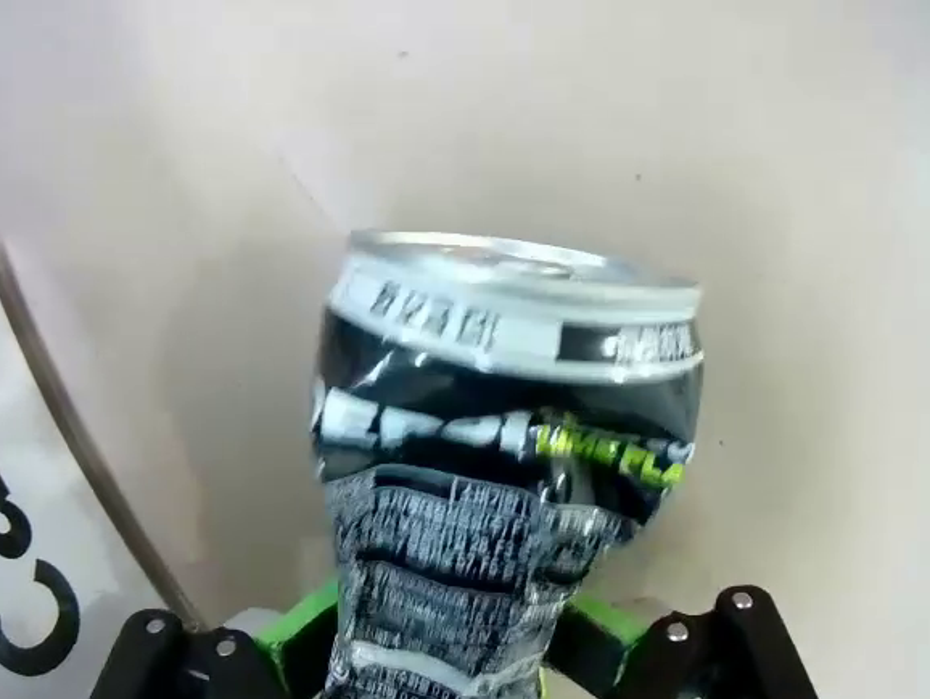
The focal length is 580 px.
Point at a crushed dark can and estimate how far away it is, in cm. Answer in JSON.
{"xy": [509, 385], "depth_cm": 6.9}
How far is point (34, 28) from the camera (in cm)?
10.0
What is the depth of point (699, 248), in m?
0.11
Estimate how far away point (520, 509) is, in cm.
7.8
